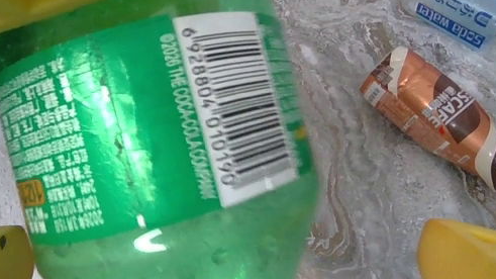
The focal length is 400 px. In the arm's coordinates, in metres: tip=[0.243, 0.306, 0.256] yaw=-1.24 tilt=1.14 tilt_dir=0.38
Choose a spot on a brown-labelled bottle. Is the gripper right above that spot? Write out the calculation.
Brown-labelled bottle: at (447, 124)
Spot straight below the gripper: (225, 242)
Gap right in the picture ≈ 0.158 m
Gap up in the picture ≈ 0.146 m
Picture right, in the arm's axes = (cos(yaw), sin(yaw)) = (cos(-1.24), sin(-1.24)) = (0.325, -0.946)
Picture up, in the arm's axes = (-sin(yaw), cos(yaw)) = (0.946, 0.325)
Move = gap right * picture right + gap up * picture up = 0.158 * (0.325, -0.946) + 0.146 * (0.946, 0.325) = (0.189, -0.102) m
Goal = tip + move = (0.243, 0.306) + (0.189, -0.102) = (0.432, 0.204) m
Length of the move = sqrt(0.189^2 + (-0.102)^2) = 0.215 m
Lined up (within 0.02 m)? 0.215 >= 0.02, so no
